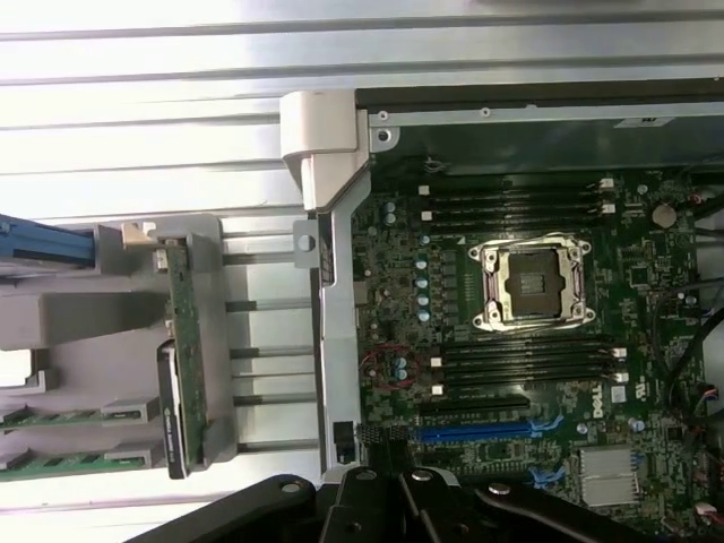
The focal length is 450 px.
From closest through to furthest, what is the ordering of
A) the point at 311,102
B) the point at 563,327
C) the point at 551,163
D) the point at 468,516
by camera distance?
the point at 468,516 < the point at 311,102 < the point at 551,163 < the point at 563,327

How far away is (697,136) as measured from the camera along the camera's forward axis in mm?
265

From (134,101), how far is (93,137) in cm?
4.7

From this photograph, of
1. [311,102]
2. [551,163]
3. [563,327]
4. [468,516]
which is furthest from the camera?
[563,327]

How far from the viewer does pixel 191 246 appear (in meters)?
0.333

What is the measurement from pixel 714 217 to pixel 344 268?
1.158 ft

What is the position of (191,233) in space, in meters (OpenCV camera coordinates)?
(-0.128, -0.033, 0.337)

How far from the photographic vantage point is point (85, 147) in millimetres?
377

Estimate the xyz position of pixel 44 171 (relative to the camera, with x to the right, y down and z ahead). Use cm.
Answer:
(-27.0, -9.0, 37.6)

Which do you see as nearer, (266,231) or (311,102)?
(311,102)

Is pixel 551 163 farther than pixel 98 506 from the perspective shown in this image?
No

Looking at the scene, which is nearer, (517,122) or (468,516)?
(468,516)

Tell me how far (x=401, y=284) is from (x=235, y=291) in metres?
0.140

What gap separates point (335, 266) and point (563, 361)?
0.778ft

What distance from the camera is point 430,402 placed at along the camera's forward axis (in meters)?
0.361

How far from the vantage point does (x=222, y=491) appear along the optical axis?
37.2cm

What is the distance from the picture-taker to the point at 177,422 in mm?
295

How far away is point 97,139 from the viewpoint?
0.378 m

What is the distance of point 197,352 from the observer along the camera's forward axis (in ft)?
1.115

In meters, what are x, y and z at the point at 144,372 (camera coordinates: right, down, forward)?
(-0.178, 0.079, 0.364)

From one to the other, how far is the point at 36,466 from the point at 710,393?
21.11 inches

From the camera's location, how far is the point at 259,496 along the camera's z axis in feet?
0.312

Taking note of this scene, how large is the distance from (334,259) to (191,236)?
6.19 inches
